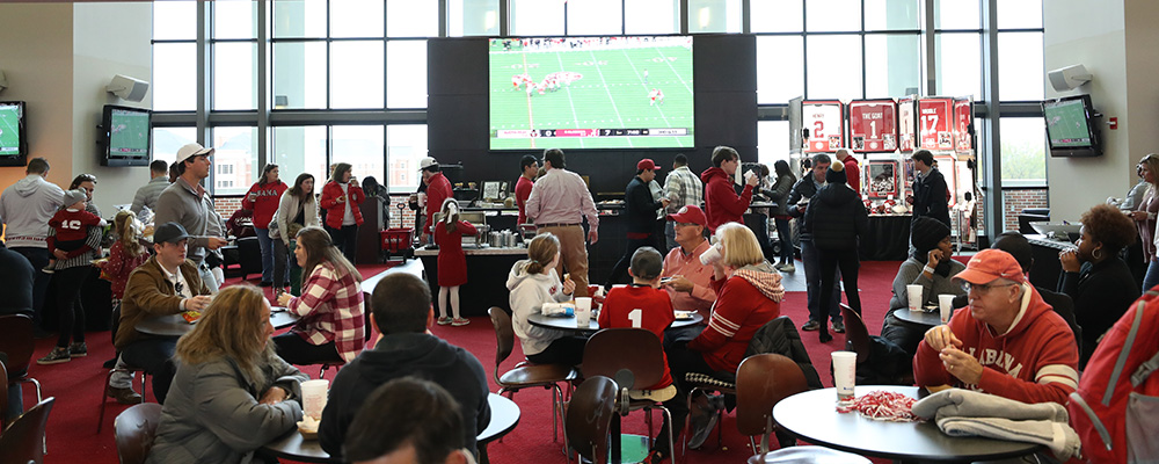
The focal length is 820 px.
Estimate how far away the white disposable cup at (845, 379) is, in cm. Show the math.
Endpoints: (843, 350), (843, 402)
Real span ≈ 16.8 cm
Span in the image = 402 - 350 = 52 px
Depth = focal length × real span / span in the image = 820 × 16.8 / 52 = 264.9 cm
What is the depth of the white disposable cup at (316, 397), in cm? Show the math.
Endpoints: (315, 379), (315, 419)
Real span ≈ 12.4 cm
Span in the image = 419 - 379 = 40 px
Depth = focal length × real span / span in the image = 820 × 12.4 / 40 = 254.2 cm
